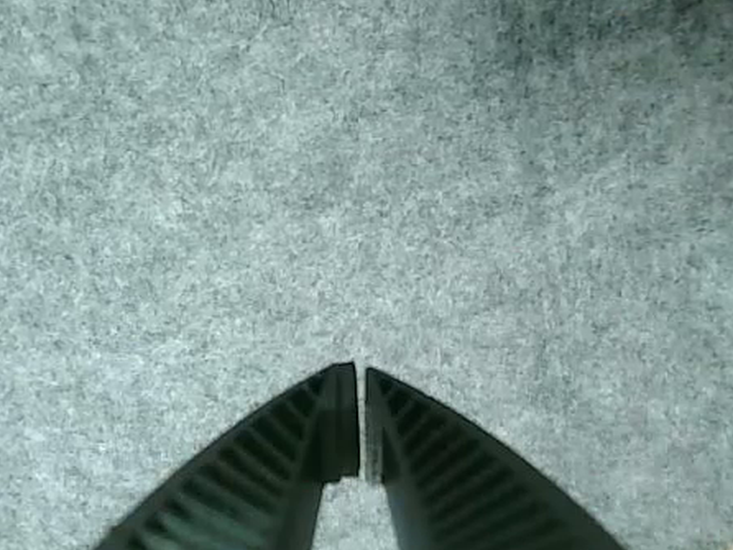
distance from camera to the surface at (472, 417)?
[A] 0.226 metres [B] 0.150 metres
[A]

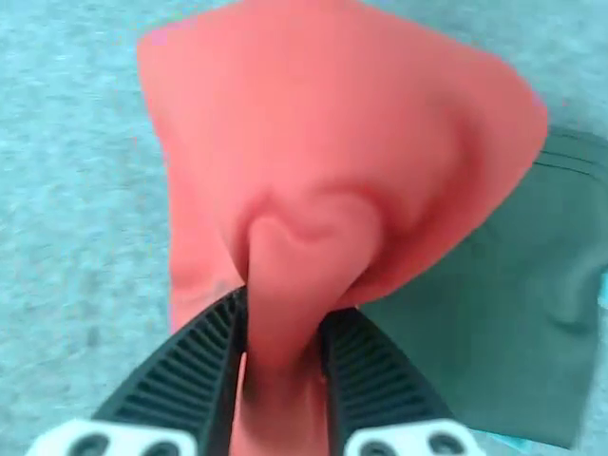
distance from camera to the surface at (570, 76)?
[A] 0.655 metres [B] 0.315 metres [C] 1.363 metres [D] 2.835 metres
[B]

